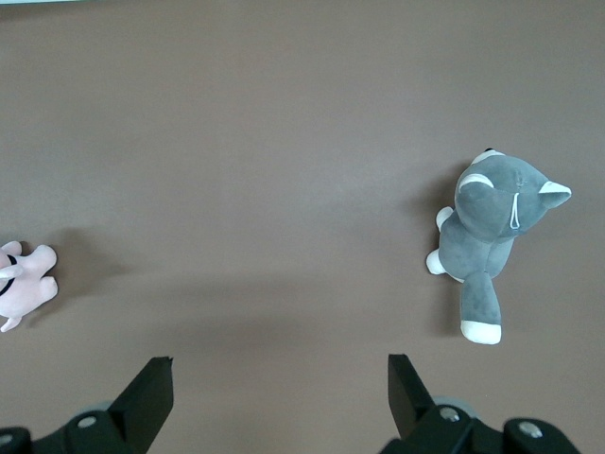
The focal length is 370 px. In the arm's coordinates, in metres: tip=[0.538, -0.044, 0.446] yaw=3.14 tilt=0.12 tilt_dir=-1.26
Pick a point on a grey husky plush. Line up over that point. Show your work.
Grey husky plush: at (503, 196)
Where the gripper would land: (306, 263)
Offset right in the image: about 0.256 m
Offset up in the image: about 0.097 m
Image right, in the arm's axes = (cos(yaw), sin(yaw)) = (cos(3.14), sin(3.14)) = (-1.000, 0.002)
Image up, in the arm's axes = (-sin(yaw), cos(yaw)) = (-0.002, -1.000)
Move = offset right * image right + offset up * image up = 0.256 * (-1.000, 0.002) + 0.097 * (-0.002, -1.000) = (-0.256, -0.096) m
Target = tip + move = (0.538, -0.044) + (-0.256, -0.096) = (0.282, -0.140) m
Distance to move = sqrt((-0.256)^2 + (-0.096)^2) = 0.273 m
Lined up already (within 0.02 m)? 0.273 >= 0.02, so no
